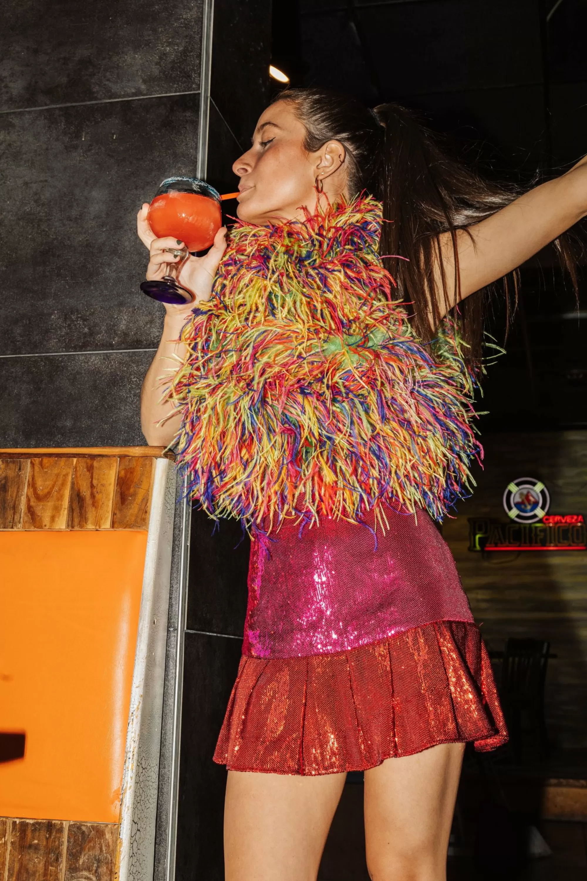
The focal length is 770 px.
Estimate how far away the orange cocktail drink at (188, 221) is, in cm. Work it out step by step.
Opposite edges: (146, 220), (221, 220)
Real span ≈ 13.8 cm
Apparent span = 221 - 146 = 75 px
Depth = focal length · real span / apparent span = 770 · 13.8 / 75 = 141.7 cm
